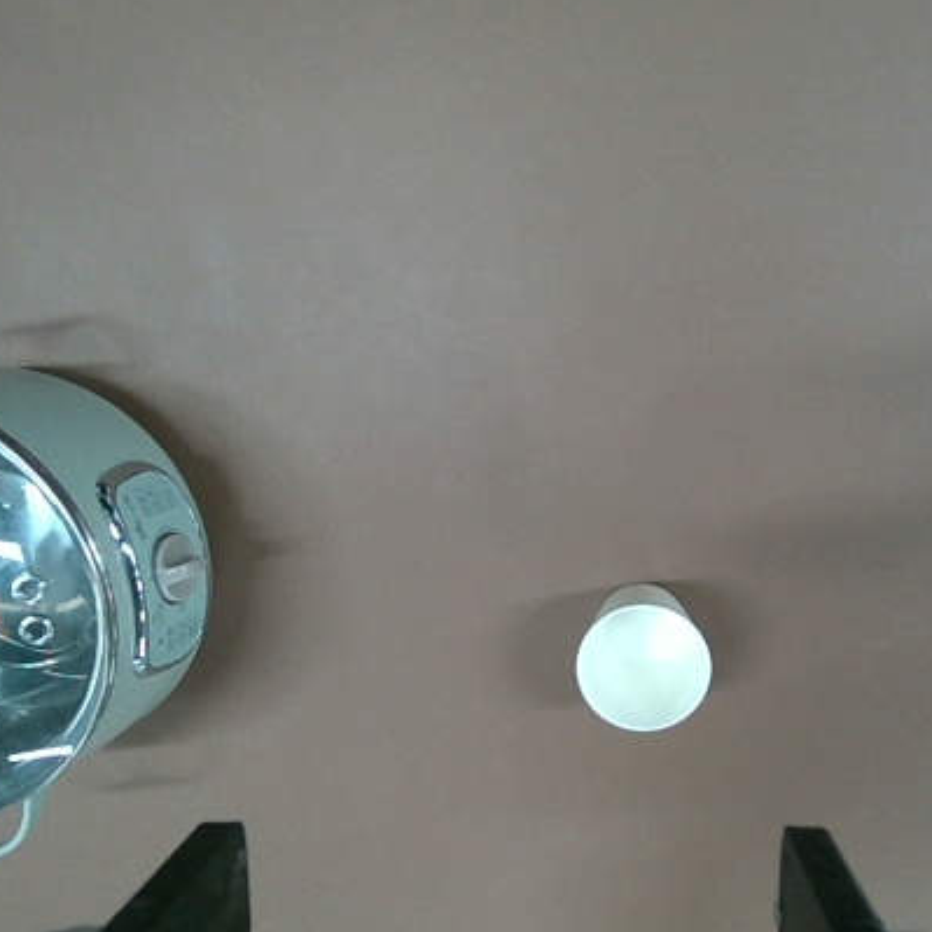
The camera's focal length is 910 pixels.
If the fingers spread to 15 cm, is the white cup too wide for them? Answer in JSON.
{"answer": false}
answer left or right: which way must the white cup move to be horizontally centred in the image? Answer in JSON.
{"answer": "left"}
